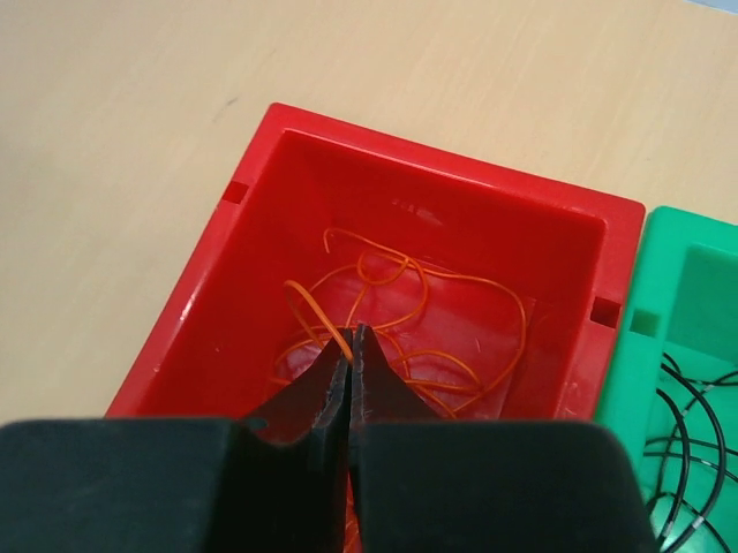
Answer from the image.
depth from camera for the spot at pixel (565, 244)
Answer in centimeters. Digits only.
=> 14.5
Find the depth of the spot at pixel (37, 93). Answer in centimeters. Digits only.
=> 26.7
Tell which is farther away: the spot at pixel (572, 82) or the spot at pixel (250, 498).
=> spot at pixel (572, 82)
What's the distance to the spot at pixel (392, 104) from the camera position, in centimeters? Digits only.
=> 24.0
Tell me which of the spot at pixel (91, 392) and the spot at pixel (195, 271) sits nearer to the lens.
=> spot at pixel (195, 271)
